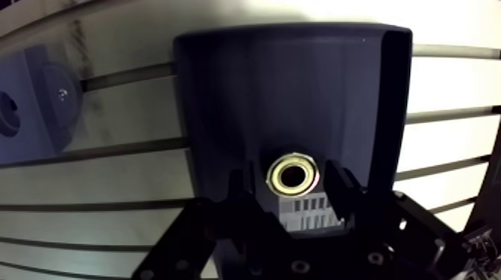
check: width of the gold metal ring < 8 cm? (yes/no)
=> Yes.
